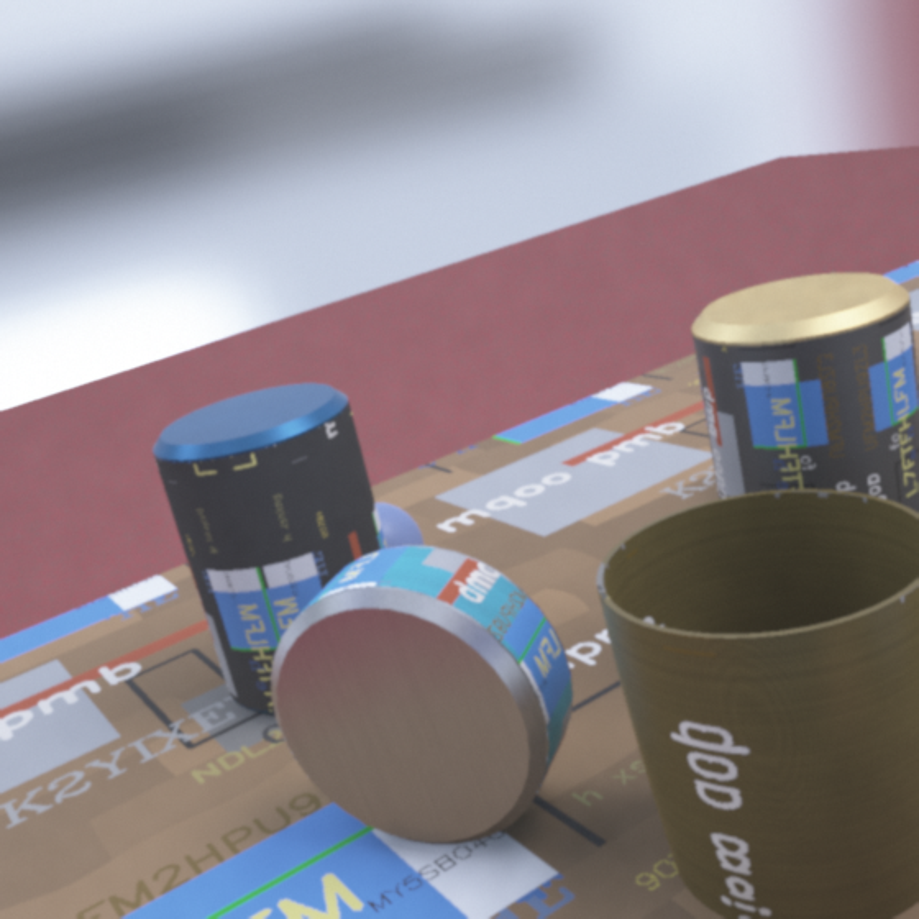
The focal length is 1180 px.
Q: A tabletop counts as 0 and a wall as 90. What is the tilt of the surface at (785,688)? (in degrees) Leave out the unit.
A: 88
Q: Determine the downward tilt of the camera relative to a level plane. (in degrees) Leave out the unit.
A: 18
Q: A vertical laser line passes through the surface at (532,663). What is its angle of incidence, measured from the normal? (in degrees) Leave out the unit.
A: 70
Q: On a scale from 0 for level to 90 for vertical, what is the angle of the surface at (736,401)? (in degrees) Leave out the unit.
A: 90
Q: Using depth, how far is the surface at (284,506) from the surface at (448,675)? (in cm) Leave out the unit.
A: 12
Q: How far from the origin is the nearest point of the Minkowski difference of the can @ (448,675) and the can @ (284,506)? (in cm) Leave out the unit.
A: 5
